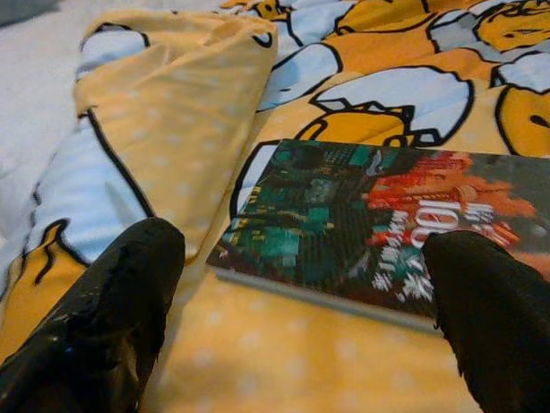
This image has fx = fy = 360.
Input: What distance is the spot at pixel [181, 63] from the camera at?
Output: 13 inches
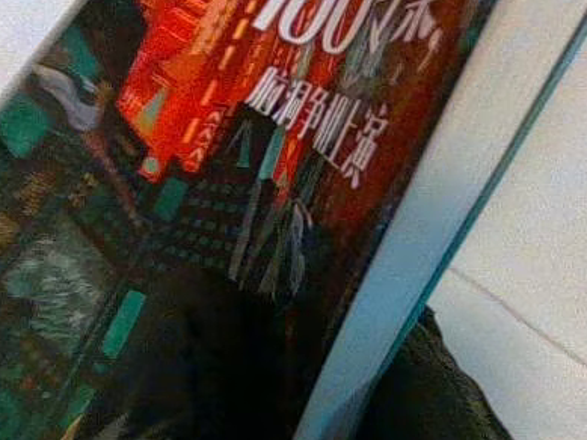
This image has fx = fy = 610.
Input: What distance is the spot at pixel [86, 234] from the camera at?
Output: 6 inches
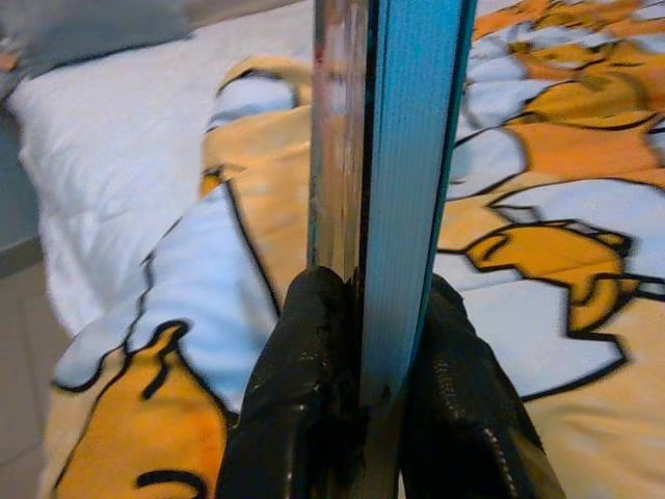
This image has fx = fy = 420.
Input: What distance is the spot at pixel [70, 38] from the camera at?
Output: 38 inches
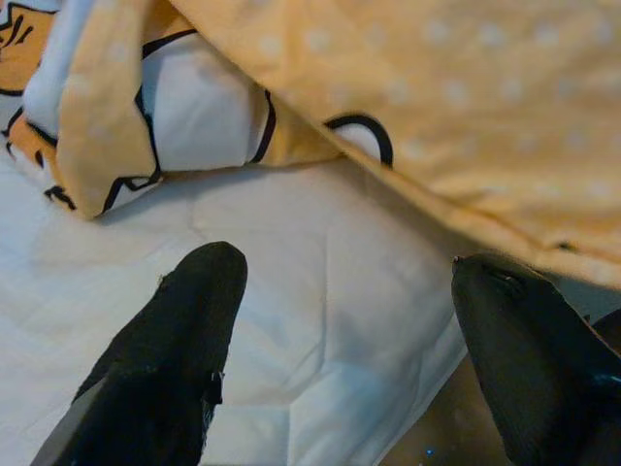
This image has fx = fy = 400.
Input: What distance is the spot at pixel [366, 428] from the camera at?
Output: 11 inches
